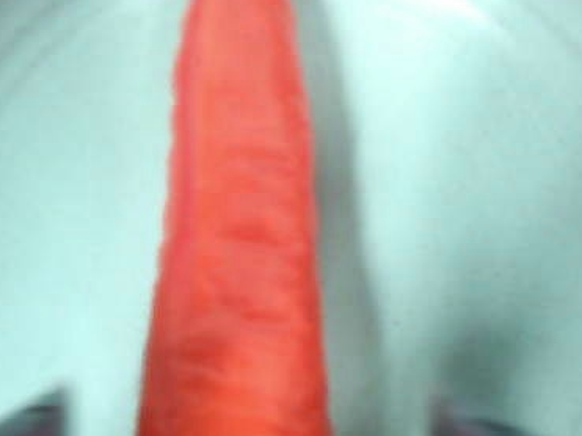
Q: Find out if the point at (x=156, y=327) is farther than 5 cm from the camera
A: yes
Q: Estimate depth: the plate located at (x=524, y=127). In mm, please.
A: approx. 149 mm
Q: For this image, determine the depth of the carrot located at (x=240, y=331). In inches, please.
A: approx. 4.6 in
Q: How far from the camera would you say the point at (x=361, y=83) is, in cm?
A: approx. 15.5 cm
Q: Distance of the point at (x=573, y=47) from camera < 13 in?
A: yes
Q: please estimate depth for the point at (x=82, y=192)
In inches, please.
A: approx. 6.2 in
